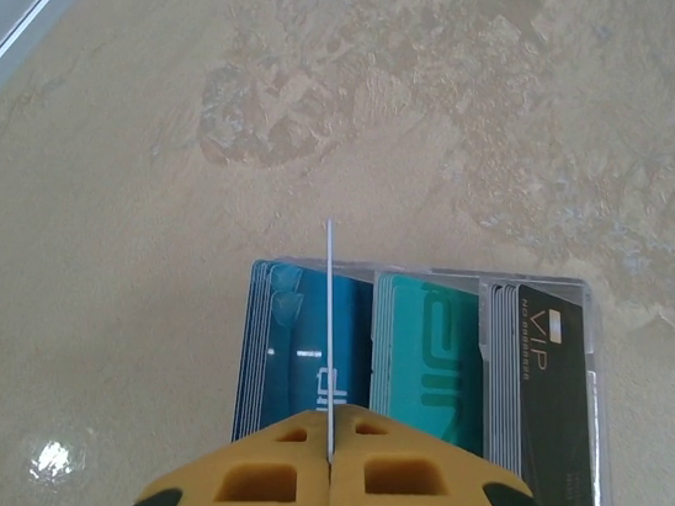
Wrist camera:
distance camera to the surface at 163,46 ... 26.5 cm.
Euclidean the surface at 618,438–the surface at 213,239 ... 18.8 cm.
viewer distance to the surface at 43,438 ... 21.6 cm.
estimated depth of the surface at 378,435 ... 7.9 cm.
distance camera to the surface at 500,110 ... 22.3 cm.
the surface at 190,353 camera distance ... 21.6 cm.
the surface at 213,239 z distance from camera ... 22.9 cm.
